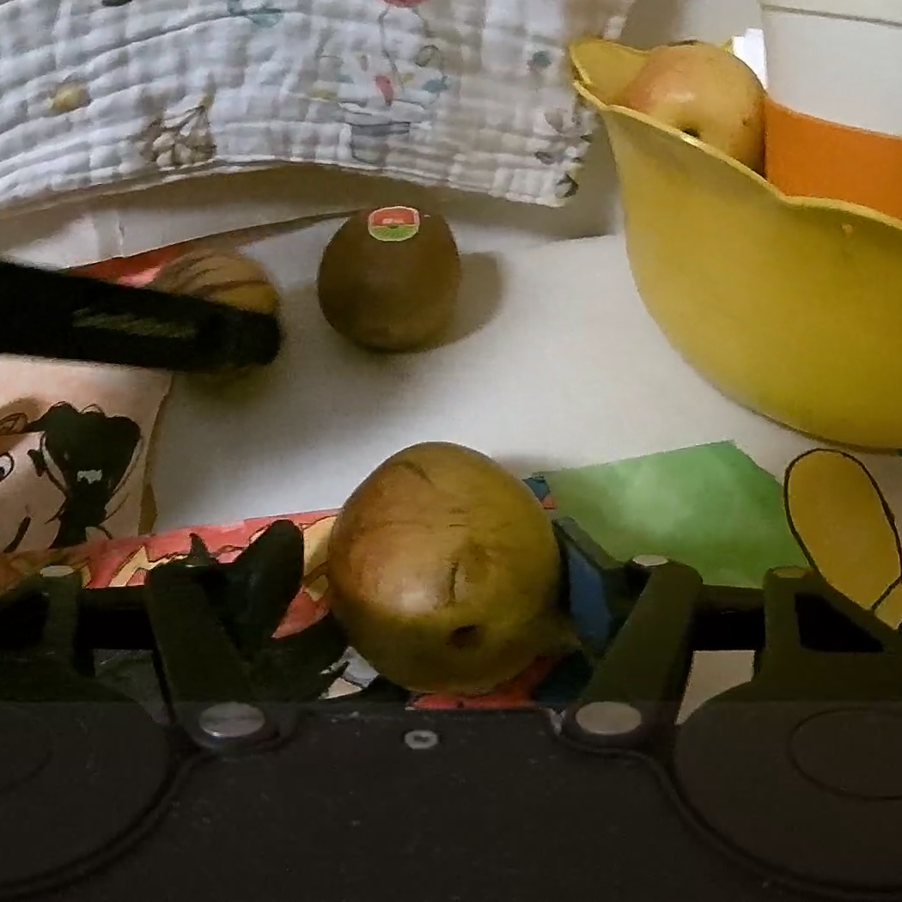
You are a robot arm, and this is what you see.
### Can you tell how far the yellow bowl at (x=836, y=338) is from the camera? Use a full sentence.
The yellow bowl at (x=836, y=338) appears at a camera distance of 6 inches.

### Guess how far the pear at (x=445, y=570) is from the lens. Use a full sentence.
The camera is separated from the pear at (x=445, y=570) by 4 inches.

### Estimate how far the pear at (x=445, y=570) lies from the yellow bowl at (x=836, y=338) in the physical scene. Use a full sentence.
The direct distance between the yellow bowl at (x=836, y=338) and the pear at (x=445, y=570) works out to 5 inches.

